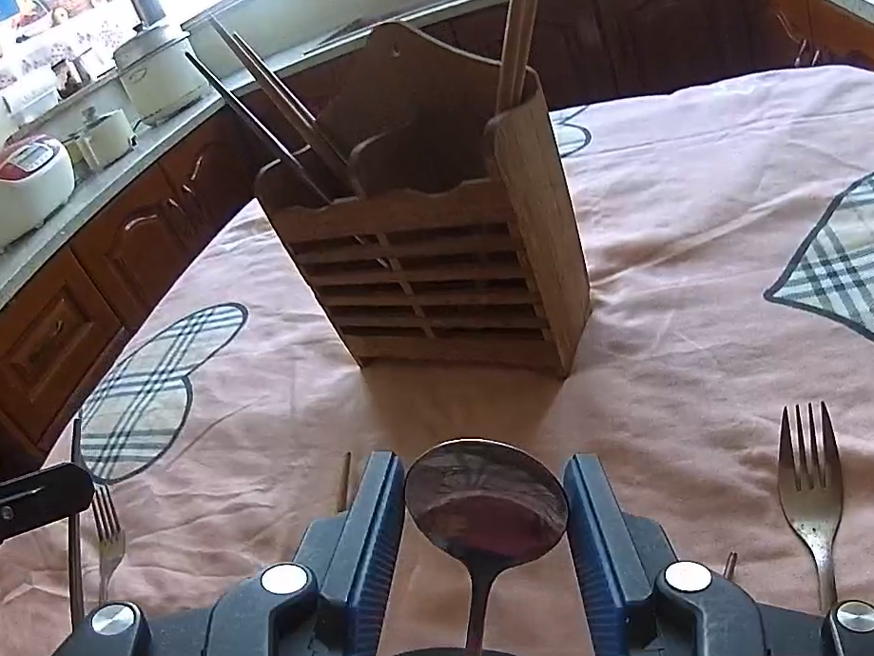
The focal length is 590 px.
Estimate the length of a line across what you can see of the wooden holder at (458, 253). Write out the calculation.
Real size ≈ 17.1 cm
Edge pixels: (416, 360), (433, 39)
Size in the image = √((433 - 416)² + (360 - 39)²) = 321 px
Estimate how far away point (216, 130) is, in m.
1.50
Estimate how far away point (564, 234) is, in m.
0.29
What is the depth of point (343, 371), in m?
0.35
